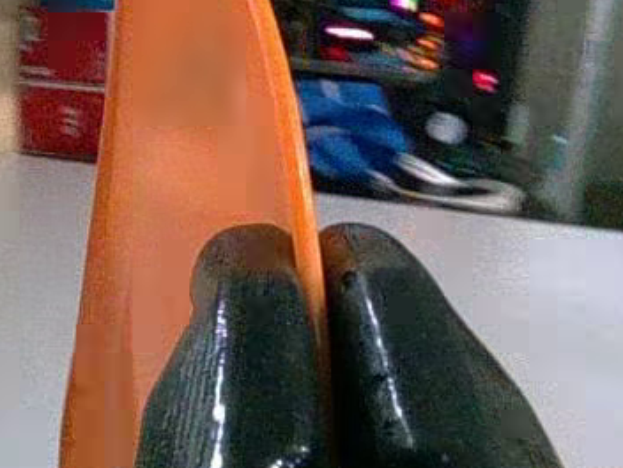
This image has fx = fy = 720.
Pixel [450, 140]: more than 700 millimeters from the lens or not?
yes
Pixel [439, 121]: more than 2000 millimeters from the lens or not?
no
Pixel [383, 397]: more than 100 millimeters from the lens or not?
no
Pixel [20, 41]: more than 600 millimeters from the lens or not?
yes
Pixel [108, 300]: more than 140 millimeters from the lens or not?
yes
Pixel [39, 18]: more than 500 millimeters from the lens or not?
yes
